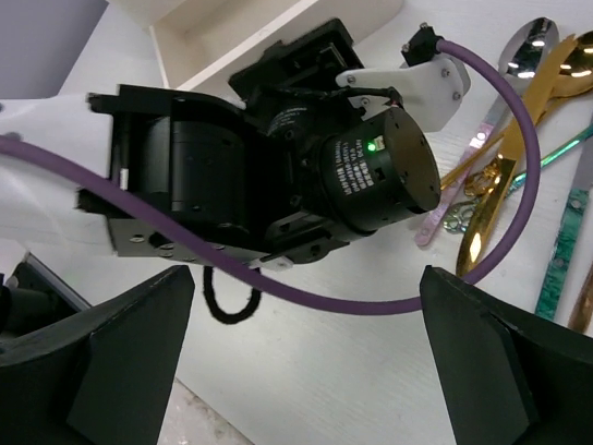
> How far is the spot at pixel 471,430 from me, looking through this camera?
0.103 meters
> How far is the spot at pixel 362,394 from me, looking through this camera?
0.344 meters
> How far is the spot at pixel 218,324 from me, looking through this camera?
0.424 meters
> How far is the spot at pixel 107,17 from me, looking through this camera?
0.689 meters
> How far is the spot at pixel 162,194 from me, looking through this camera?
0.175 meters
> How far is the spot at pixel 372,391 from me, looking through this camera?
0.341 meters
